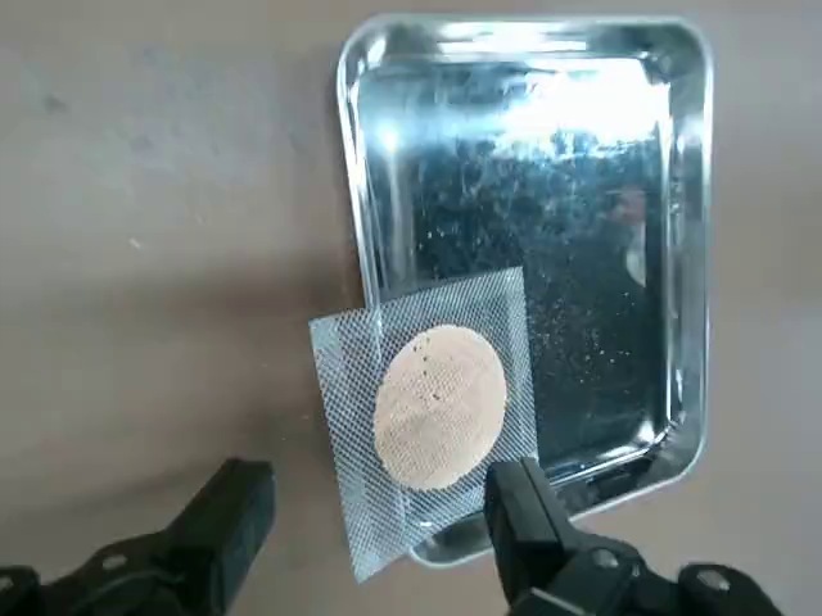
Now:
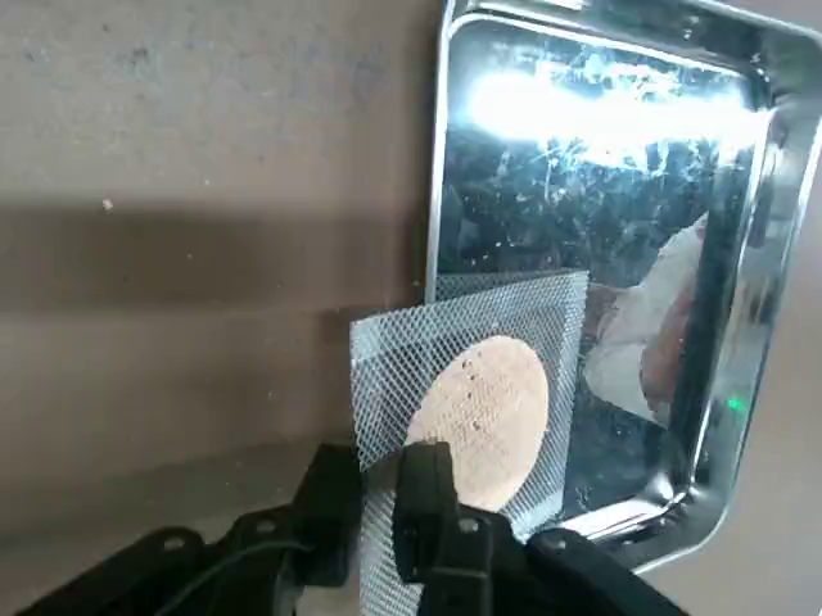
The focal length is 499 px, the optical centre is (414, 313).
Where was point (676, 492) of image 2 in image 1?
[657, 433]
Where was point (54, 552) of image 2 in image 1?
[134, 494]
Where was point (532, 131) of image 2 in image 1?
[441, 144]
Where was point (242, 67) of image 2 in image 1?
[209, 143]
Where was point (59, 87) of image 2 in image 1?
[96, 181]
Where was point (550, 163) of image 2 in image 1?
[463, 166]
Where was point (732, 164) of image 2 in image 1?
[642, 136]
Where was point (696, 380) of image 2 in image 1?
[653, 328]
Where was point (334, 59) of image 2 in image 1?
[273, 124]
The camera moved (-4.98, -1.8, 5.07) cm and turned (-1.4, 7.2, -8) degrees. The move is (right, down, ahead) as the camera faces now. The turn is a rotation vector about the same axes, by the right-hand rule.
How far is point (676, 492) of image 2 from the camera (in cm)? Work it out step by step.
Match in image 1: (657, 433)
Lens distortion: small
With the camera's turn undone = (657, 433) rotated by (1.4, -7.2, 8) degrees = (566, 441)
Parallax in x = 566 - 676 = -110 px
Pixels from centre = 566 - 414 = 152 px
Depth = (focal length * move right - pixels from centre * move ahead) / parallax = (499 * (-4.98) - 152 * 5.07) / (-110) = (-2485.02 - 770.64) / (-110) = -3255.66 / (-110) = 29.6 cm
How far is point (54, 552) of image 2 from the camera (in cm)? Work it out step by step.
Match in image 1: (134, 494)
Lens distortion: small
With the camera's turn undone = (134, 494) rotated by (1.4, -7.2, 8) degrees = (23, 447)
Parallax in y = 447 - 552 = -105 px
Pixels from centre = 447 - 313 = 134 px
Depth = (focal length * move down - pixels from centre * move ahead) / parallax = (499 * (-1.8) - 134 * 5.07) / (-105) = (-898.2 - 679.38) / (-105) = -1577.58 / (-105) = 15.0 cm
